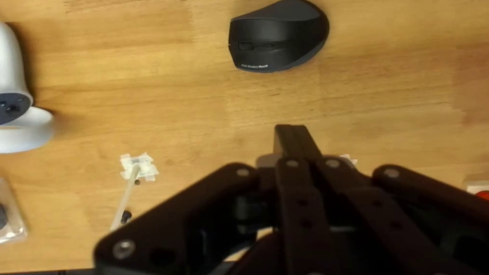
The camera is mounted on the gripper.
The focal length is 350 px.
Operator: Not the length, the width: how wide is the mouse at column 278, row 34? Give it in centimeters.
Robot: 6.6 centimeters.
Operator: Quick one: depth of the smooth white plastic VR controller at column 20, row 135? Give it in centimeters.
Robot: 36.5 centimeters.
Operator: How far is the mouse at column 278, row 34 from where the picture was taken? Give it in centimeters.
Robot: 34.9 centimeters.
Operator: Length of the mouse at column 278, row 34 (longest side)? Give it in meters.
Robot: 0.104 meters.
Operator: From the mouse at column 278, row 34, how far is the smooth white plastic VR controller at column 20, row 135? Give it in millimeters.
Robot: 282 millimeters.
